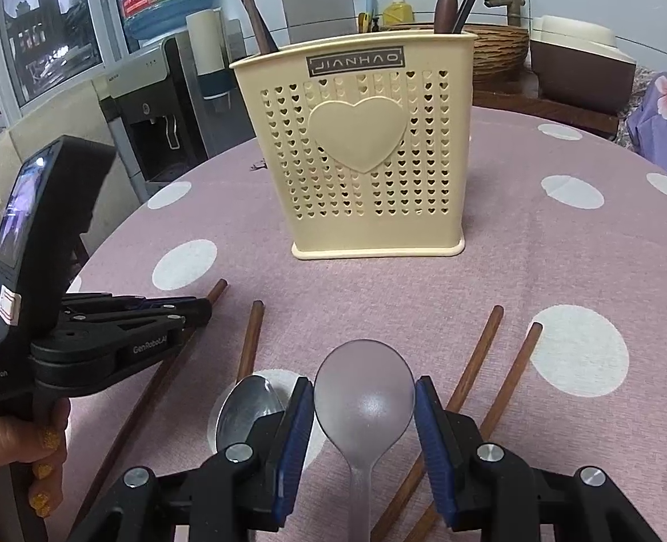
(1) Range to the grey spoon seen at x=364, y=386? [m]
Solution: 0.117 meters
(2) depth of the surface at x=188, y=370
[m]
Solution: 0.210 meters
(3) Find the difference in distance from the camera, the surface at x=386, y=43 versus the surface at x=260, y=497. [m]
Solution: 0.089 meters
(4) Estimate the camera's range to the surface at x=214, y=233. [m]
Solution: 0.335 meters
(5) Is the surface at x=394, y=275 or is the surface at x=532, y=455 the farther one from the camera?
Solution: The surface at x=394, y=275
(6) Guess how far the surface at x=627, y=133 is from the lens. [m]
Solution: 0.477 meters
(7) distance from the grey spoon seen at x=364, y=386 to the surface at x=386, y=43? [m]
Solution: 0.166 meters
